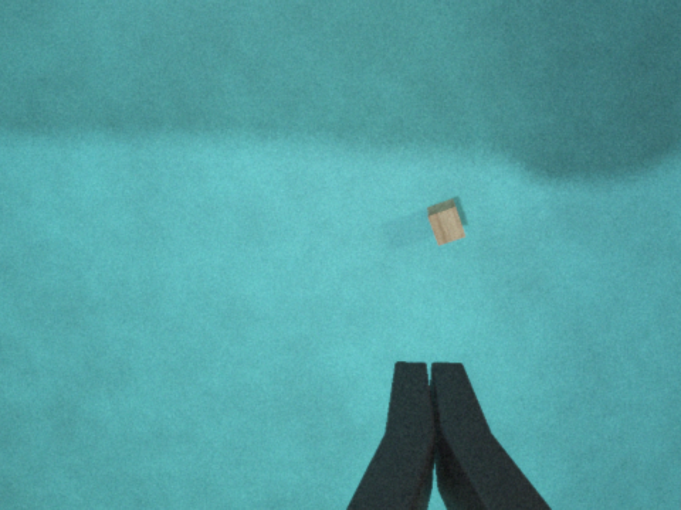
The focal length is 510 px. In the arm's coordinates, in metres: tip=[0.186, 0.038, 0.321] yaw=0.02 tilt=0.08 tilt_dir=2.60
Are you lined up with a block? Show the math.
Block: pixel (446, 221)
Going straight down, the gripper lands at: (423, 174)
Offset right in the picture ≈ 0.019 m
Offset up in the picture ≈ -0.030 m
Picture right, in the arm's axes = (cos(yaw), sin(yaw)) = (cos(0.02), sin(0.02)) = (1.000, 0.020)
Picture up, in the arm's axes = (-sin(yaw), cos(yaw)) = (-0.020, 1.000)
Move = offset right × picture right + offset up × picture up = 0.019 × (1.000, 0.020) + (-0.030) × (-0.020, 1.000) = (0.020, -0.030) m
New position = tip + move = (0.186, 0.038) + (0.020, -0.030) = (0.206, 0.008) m
Distance to move = √(0.020² + (-0.030)²) = 0.036 m
Lined up (within 0.02 m)? 0.036 ≥ 0.02, so no
